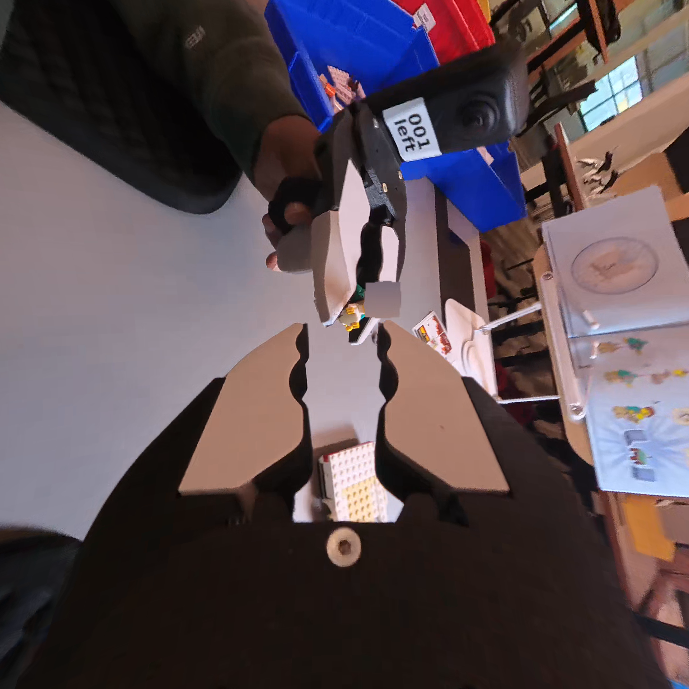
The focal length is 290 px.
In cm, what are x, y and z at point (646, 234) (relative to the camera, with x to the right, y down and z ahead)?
(38.9, -14.2, 37.3)

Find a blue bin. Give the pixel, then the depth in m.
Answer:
[373, 56], 0.470 m

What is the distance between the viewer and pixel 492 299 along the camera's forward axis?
8.878ft

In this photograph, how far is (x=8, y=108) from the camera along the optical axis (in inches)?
7.55

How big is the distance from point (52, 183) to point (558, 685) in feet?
1.043

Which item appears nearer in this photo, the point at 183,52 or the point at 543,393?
the point at 183,52

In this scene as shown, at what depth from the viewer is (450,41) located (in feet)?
1.951

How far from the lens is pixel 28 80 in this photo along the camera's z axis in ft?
0.611

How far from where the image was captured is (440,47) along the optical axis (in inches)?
23.87

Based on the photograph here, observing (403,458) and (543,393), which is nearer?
(403,458)

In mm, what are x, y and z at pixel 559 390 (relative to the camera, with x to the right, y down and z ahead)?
(293, 63, 394)

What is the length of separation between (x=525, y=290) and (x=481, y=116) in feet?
8.655

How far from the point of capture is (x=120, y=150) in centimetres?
21.2

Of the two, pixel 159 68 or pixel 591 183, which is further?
pixel 591 183

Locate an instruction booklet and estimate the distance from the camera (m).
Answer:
(641, 429), 0.338 m

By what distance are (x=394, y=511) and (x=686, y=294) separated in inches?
16.69

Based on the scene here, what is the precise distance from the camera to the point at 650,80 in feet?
13.176

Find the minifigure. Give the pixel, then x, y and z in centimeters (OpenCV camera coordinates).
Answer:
(352, 317), at (0.4, -1.4, 15.0)

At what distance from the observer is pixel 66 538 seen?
0.163 m

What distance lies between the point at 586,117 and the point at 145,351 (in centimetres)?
681.2
